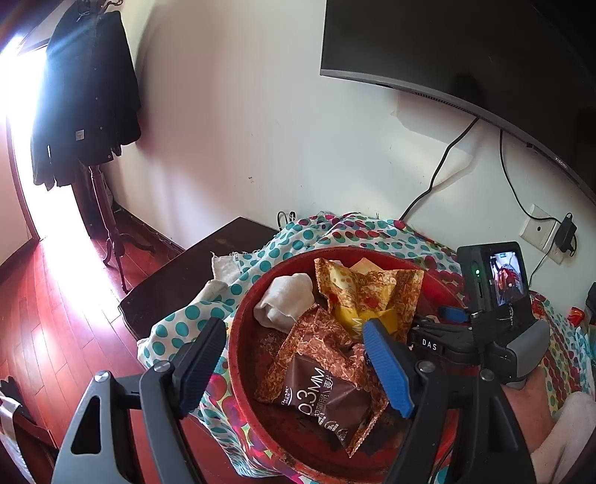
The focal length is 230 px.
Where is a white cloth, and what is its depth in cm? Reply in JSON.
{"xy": [288, 296], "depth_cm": 25.2}
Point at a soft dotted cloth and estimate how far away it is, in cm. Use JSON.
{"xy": [185, 326], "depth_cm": 32.4}
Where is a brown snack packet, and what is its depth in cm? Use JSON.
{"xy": [319, 373], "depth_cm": 18.3}
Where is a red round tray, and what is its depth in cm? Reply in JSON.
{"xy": [282, 429], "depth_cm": 17.0}
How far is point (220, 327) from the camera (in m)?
0.102
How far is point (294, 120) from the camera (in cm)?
49.1
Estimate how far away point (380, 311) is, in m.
0.230
